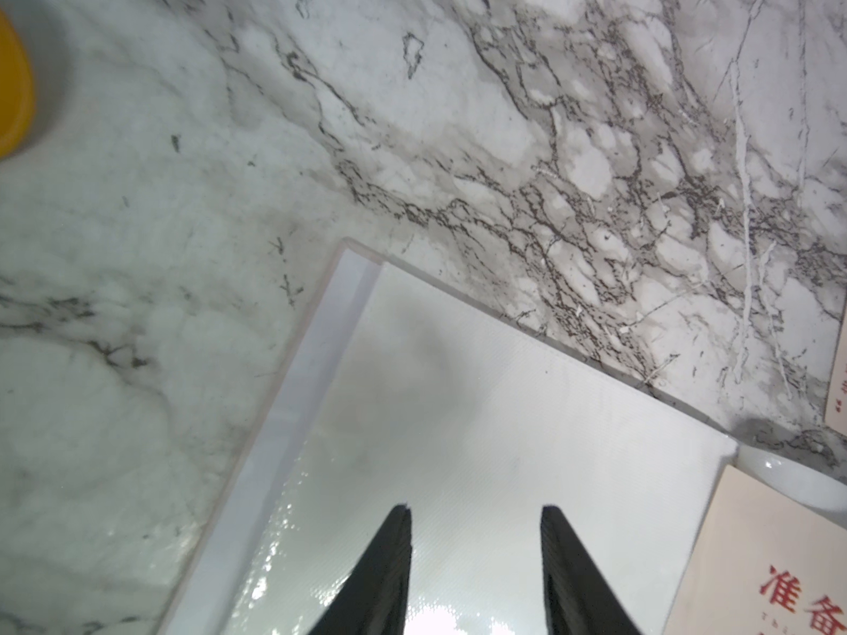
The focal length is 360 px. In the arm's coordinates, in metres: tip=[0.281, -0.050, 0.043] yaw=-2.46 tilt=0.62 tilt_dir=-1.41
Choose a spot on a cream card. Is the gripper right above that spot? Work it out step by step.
Cream card: pixel (780, 573)
Spot straight below the gripper: (445, 489)
Gap right in the image: about 0.129 m
Gap up in the image: about -0.039 m
Image right, in the arm's axes = (cos(yaw), sin(yaw)) = (cos(-2.46), sin(-2.46)) = (-0.777, -0.630)
Image up, in the arm's axes = (-sin(yaw), cos(yaw)) = (0.630, -0.777)
Move = gap right * image right + gap up * image up = 0.129 * (-0.777, -0.630) + (-0.039) * (0.630, -0.777) = (-0.125, -0.051) m
Target = tip + move = (0.281, -0.050) + (-0.125, -0.051) = (0.156, -0.101) m
Distance to move = sqrt((-0.125)^2 + (-0.051)^2) = 0.135 m
Lined up (within 0.02 m)? 0.135 >= 0.02, so no
